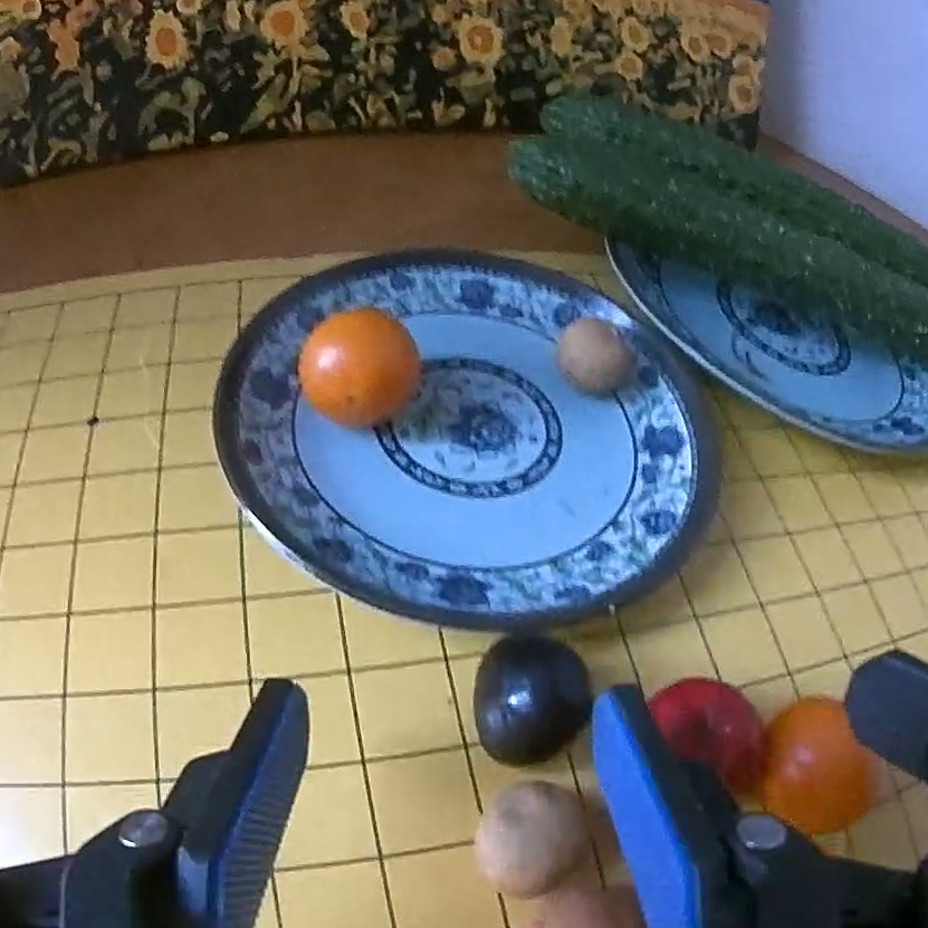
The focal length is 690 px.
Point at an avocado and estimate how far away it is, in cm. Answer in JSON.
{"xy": [532, 697], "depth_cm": 13.5}
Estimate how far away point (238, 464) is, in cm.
17.1
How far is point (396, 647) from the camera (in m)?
0.163
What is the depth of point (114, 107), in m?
0.280
